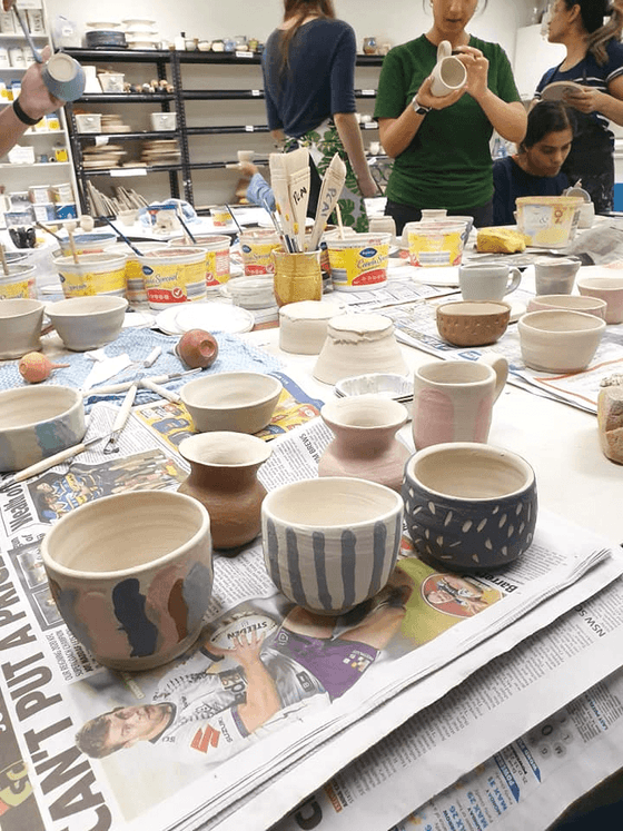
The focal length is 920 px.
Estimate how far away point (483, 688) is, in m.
0.650
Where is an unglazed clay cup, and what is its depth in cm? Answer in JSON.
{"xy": [132, 575], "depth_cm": 62.5}
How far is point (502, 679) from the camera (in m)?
0.655
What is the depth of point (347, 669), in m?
0.653
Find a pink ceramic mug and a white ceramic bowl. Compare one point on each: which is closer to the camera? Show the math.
Pink ceramic mug: pixel (456, 399), depth ~ 86.6 cm
White ceramic bowl: pixel (330, 541), depth ~ 66.0 cm
Depths: 66.0 < 86.6
Answer: white ceramic bowl
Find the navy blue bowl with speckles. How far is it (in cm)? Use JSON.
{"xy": [470, 504], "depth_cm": 71.3}
